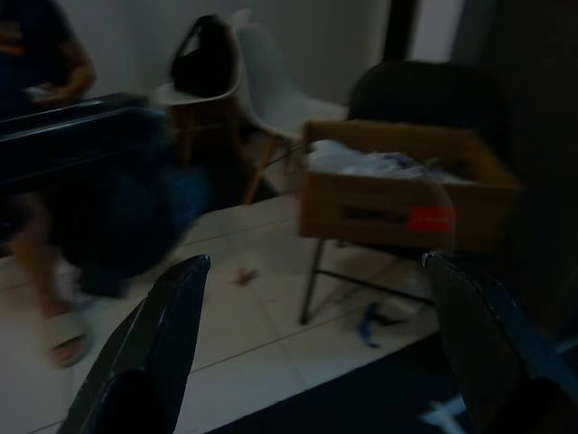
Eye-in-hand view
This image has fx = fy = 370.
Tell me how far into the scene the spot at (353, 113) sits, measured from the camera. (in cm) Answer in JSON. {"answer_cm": 102.3}
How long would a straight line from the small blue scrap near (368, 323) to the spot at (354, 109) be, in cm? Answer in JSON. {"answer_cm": 61.3}
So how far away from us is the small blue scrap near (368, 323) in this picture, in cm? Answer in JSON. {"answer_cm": 107.6}
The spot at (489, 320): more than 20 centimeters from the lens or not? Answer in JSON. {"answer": false}
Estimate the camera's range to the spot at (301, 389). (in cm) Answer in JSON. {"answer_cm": 91.3}
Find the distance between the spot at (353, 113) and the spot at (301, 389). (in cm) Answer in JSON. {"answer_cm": 73.7}
